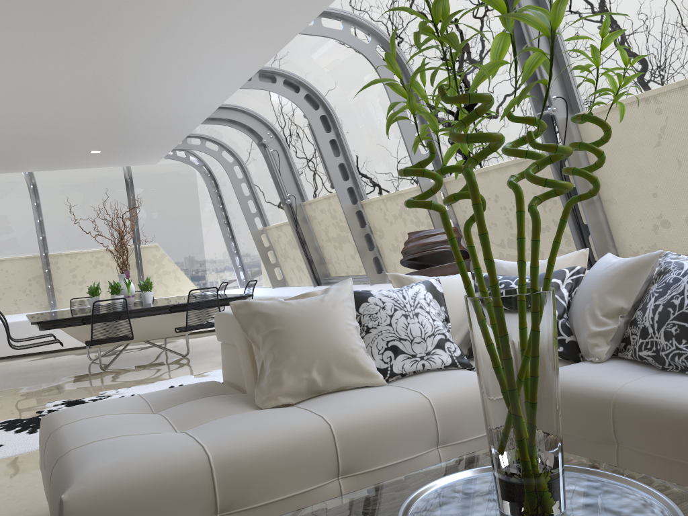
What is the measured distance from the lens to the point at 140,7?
402 centimetres

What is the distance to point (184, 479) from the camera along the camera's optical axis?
1907 millimetres

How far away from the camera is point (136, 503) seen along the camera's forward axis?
71.8 inches

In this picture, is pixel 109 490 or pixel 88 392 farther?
pixel 88 392

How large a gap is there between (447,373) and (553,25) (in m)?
1.81

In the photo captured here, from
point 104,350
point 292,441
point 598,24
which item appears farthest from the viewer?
point 104,350

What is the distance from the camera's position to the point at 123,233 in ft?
26.4

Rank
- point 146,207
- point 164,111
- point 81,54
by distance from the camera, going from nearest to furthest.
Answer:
point 81,54 < point 164,111 < point 146,207

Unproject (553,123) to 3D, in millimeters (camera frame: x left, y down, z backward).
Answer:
(-1502, -964, -4262)

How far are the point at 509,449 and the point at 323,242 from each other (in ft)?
23.0

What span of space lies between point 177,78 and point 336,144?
7.02ft

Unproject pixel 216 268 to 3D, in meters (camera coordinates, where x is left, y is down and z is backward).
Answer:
(2.46, 0.20, -11.43)

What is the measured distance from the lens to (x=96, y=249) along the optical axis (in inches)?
419

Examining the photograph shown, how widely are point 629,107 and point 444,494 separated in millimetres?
3301

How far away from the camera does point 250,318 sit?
2732 millimetres

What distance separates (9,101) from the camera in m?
5.69

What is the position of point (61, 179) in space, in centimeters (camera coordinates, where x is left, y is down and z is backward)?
(485, -134, -1022)

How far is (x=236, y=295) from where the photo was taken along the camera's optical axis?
7.60m

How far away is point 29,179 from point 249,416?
935cm

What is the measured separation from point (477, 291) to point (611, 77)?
1.95 meters

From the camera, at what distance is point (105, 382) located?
21.5 feet

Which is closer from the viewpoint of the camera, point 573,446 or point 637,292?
point 573,446
